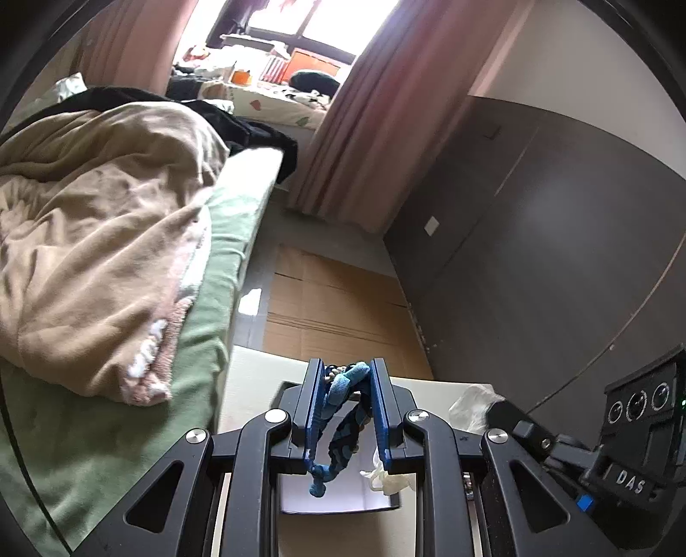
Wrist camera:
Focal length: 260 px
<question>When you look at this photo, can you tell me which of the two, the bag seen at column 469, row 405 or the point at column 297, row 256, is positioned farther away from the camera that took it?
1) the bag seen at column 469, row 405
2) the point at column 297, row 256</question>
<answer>2</answer>
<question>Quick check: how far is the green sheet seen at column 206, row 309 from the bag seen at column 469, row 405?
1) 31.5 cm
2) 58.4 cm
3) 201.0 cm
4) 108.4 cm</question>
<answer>1</answer>
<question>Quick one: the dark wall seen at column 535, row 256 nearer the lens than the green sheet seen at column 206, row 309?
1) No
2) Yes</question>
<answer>1</answer>
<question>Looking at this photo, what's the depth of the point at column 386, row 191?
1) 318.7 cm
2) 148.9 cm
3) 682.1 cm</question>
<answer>2</answer>
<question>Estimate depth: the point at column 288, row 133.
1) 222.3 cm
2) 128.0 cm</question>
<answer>2</answer>
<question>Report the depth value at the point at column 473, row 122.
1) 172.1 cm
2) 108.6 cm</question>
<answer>2</answer>
